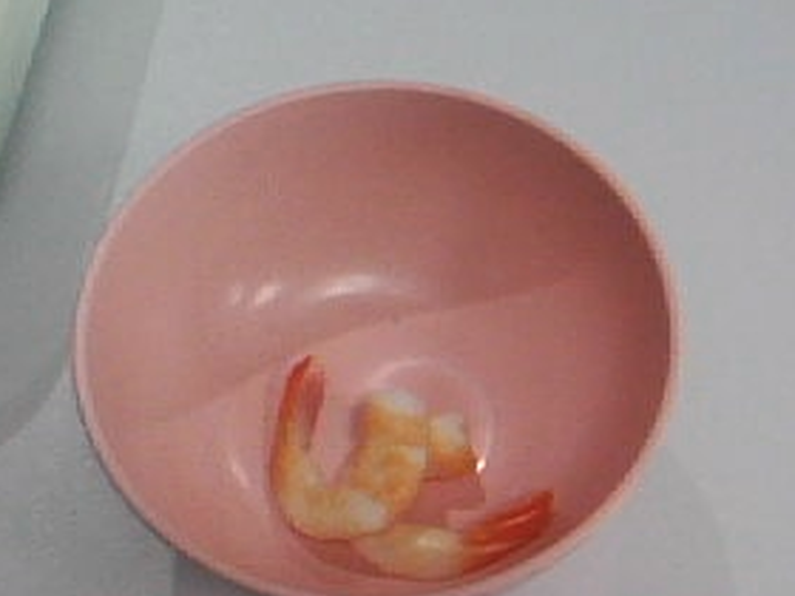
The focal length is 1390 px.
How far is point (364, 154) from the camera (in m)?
0.346
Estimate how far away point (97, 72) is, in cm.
41.8
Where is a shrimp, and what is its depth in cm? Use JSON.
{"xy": [415, 549], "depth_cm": 32.5}
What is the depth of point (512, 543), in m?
0.321
